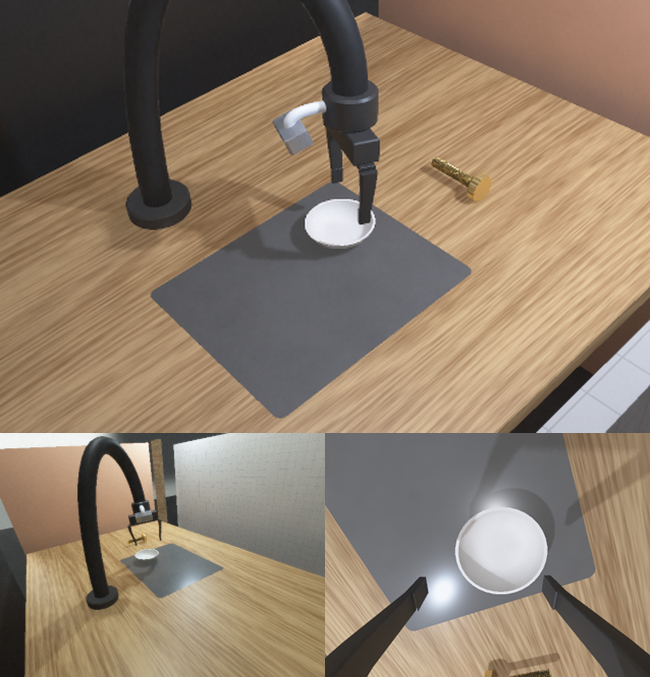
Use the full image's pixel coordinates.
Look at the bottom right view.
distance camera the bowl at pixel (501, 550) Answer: 0.175 metres
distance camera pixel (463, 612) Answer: 0.209 metres
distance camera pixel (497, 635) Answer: 0.219 metres
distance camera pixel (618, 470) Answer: 0.149 metres
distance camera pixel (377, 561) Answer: 0.191 metres
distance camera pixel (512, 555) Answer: 0.176 metres
